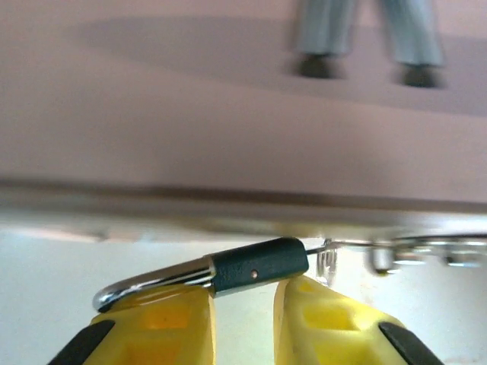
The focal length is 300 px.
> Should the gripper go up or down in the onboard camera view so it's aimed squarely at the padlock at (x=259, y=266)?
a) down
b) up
b
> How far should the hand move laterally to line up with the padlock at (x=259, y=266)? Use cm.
Right by 0.3 cm
